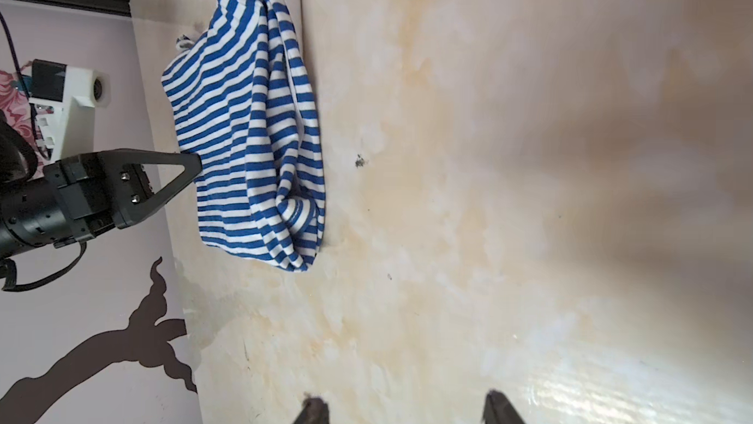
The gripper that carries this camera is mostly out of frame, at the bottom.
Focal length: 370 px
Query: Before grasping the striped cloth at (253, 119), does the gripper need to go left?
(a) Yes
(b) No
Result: (a)
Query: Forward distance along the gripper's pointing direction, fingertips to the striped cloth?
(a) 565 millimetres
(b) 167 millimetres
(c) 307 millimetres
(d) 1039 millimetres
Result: (b)
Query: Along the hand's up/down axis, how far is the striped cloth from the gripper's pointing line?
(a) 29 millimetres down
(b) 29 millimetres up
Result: (b)
